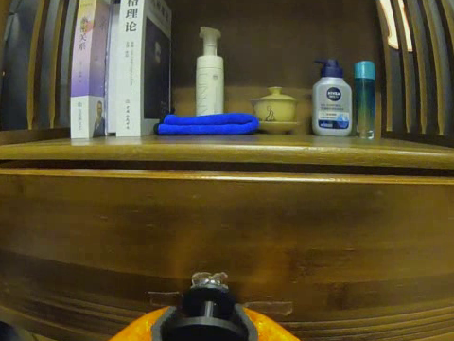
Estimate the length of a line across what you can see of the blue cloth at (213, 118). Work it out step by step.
Actual span ≈ 12.5 cm
Edge pixels: (164, 120), (256, 118)
Span in pixels = √((256 - 164)² + (120 - 118)²) = 92 px
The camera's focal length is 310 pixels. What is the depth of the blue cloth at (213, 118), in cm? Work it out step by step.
Depth = focal length · actual span / span in pixels = 310 · 12.5 / 92 = 42.1 cm
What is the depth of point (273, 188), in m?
0.146
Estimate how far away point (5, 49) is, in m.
0.697
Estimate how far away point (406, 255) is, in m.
0.149
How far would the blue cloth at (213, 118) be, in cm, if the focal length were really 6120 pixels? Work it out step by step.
Depth = focal length · actual span / span in pixels = 6120 · 12.5 / 92 = 831.5 cm
